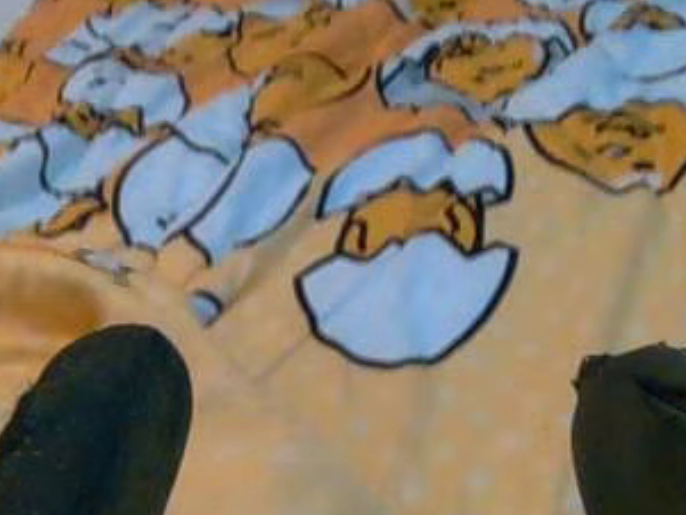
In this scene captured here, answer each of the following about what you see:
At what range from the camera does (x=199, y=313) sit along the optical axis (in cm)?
53.1

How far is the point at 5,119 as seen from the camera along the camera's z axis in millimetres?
852

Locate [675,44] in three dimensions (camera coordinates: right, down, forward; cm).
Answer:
(25.7, -16.4, 73.7)

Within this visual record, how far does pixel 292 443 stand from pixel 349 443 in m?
0.042

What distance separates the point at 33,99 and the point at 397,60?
13.81 inches

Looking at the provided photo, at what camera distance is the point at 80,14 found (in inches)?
42.56

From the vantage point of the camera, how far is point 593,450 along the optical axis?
103mm

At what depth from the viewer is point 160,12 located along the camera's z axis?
1.031 metres

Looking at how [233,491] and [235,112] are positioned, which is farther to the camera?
[235,112]

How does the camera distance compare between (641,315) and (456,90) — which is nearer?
(641,315)

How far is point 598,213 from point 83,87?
1.745ft

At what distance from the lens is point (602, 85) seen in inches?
27.31

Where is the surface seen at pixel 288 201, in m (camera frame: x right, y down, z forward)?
(-0.037, -0.036, 0.625)

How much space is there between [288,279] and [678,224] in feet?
0.743

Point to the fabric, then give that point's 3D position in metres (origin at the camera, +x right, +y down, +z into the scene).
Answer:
(317,509), at (-0.010, 0.104, 0.377)

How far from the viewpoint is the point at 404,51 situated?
32.18 inches

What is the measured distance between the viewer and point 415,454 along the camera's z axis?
1.422 feet
